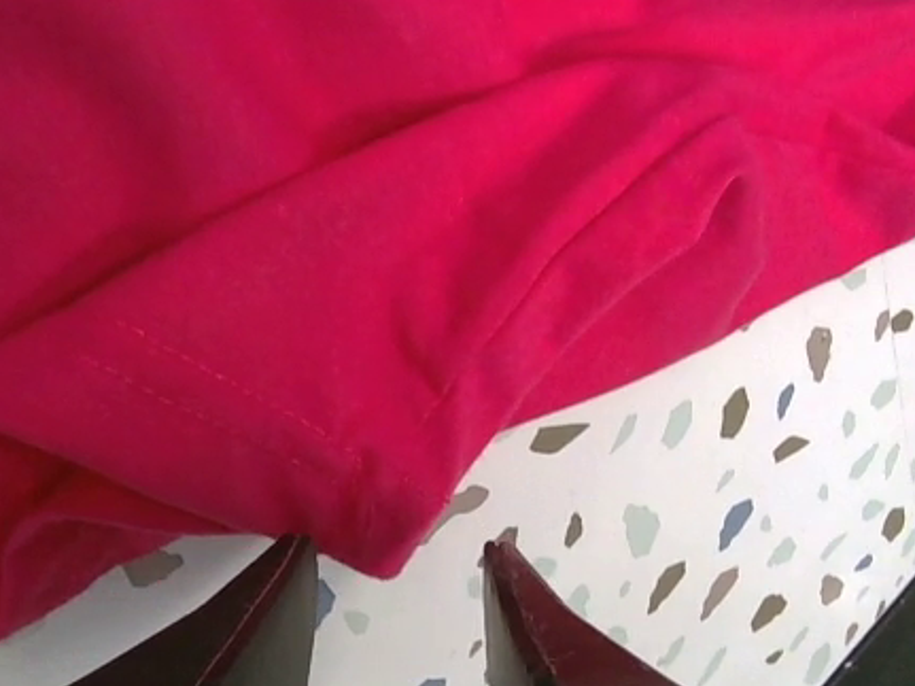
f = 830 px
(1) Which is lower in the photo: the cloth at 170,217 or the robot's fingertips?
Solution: In the photo, the robot's fingertips appear lower than the cloth at 170,217.
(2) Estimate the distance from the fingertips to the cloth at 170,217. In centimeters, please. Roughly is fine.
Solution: 7 centimeters away.
